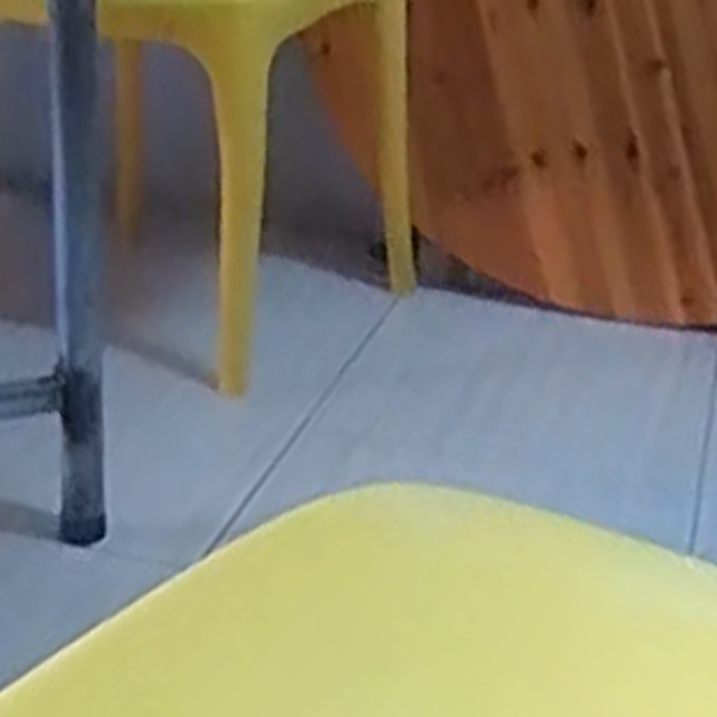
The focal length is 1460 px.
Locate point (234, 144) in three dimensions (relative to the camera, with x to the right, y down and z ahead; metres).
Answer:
(-0.130, -0.225, 1.527)

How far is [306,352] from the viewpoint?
1.730 m

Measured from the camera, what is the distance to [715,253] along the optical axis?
1.864 meters

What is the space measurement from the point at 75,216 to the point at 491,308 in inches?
31.17

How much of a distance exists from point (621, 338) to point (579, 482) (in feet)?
1.228

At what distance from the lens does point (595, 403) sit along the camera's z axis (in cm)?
168.3

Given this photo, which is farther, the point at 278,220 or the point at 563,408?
the point at 278,220

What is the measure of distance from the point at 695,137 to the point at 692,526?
1.954 feet

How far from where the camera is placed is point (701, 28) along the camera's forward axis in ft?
5.930

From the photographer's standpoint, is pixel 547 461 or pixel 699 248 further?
pixel 699 248

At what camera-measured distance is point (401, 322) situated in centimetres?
183.1

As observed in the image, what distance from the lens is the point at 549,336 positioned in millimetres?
1843

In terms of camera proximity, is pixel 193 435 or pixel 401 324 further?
pixel 401 324

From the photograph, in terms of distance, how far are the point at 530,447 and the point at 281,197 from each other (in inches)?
22.19

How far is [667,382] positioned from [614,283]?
0.597 feet

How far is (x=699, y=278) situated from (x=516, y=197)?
24.9 cm

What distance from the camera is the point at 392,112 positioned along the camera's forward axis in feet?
6.189

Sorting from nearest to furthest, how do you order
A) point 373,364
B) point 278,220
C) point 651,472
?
point 651,472 → point 373,364 → point 278,220

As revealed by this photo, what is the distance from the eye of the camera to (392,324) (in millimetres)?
1817

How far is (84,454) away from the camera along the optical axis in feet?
4.200

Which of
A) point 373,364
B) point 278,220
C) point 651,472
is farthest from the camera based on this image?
point 278,220

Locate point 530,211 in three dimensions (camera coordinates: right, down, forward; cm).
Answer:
(22.2, -19.0, 189.6)

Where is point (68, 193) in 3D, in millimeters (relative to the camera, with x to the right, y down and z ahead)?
(-234, -133, 1164)
